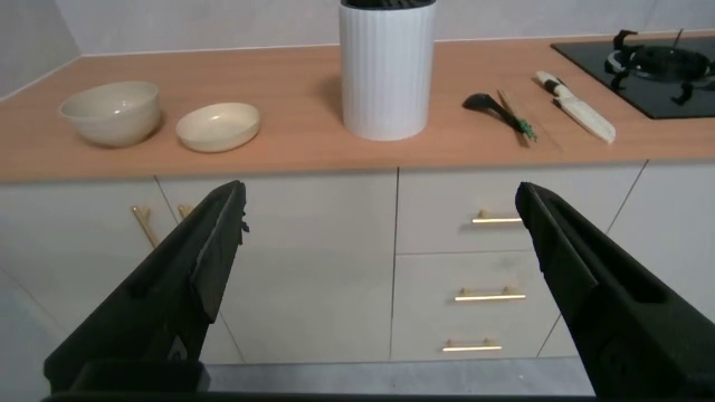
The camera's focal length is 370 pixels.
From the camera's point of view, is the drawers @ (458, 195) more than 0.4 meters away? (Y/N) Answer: Y
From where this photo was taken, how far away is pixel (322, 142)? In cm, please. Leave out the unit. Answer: 56.2
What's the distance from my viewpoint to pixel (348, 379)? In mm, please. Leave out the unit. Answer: 1000
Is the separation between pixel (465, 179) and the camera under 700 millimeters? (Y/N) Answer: Y
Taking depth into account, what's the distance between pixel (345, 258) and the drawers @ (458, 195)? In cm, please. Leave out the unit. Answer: 23.7
